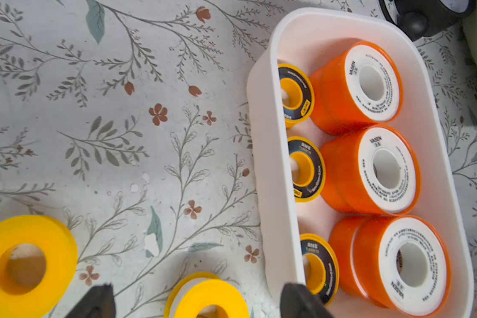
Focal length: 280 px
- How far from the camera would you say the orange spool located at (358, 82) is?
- Depth: 10 inches.
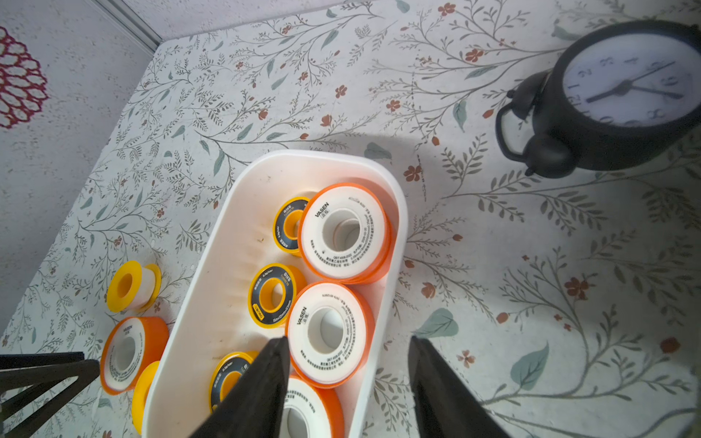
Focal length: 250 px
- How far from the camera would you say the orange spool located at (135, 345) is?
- Depth: 11 inches.
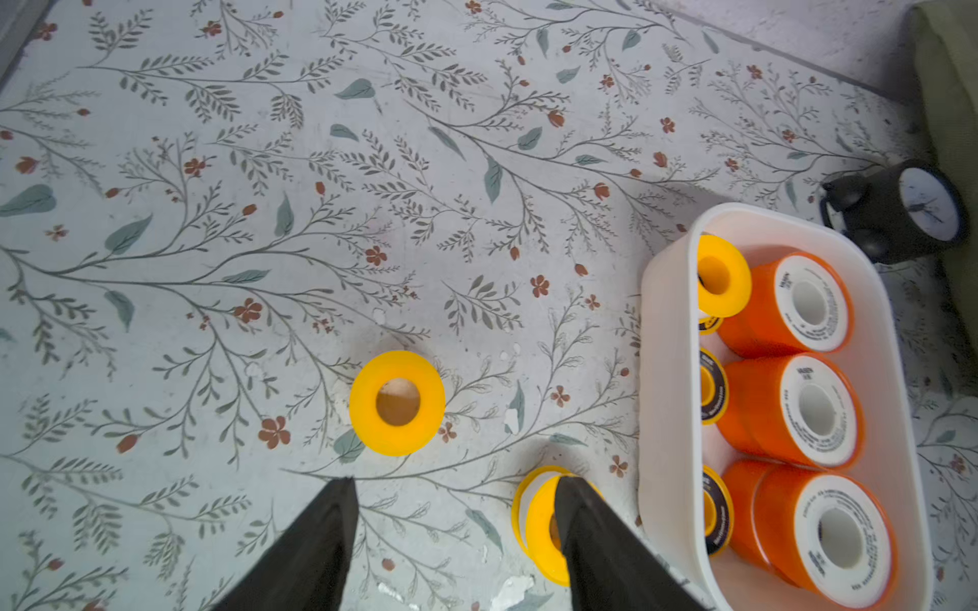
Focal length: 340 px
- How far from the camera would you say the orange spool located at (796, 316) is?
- Depth: 9 inches.
